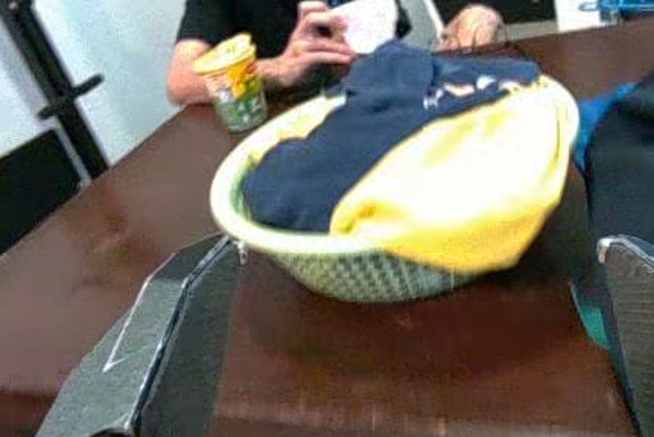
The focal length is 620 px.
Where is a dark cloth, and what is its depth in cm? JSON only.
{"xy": [294, 191], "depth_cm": 41.4}
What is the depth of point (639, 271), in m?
0.099
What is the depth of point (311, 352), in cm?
38.0
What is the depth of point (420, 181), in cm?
33.3
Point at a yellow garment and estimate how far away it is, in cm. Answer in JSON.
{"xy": [432, 203], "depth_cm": 31.8}
